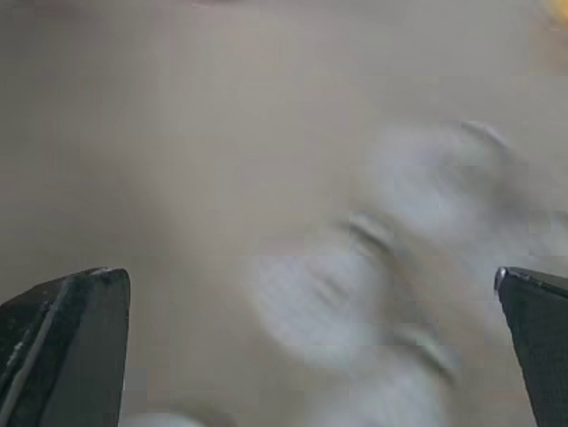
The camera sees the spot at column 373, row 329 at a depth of 26.2 cm.
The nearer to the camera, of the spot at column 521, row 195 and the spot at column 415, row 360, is the spot at column 415, row 360.
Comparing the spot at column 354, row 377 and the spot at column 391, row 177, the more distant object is the spot at column 391, row 177.
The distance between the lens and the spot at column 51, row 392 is 6.1 cm.
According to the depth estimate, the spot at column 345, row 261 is 28.8 cm from the camera.
